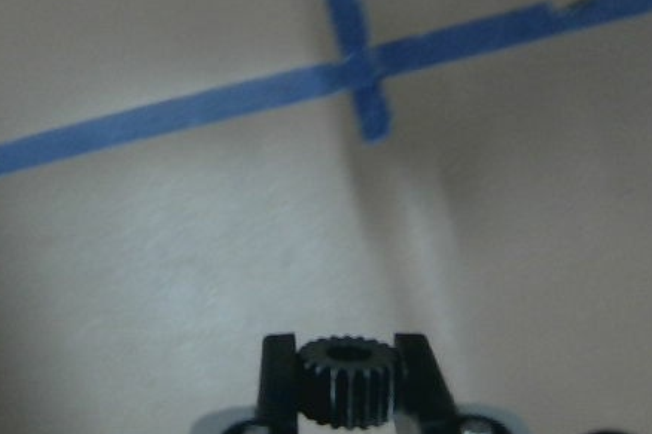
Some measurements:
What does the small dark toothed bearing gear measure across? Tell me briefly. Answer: Probably around 19 mm.
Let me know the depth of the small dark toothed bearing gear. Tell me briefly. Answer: 134 mm.
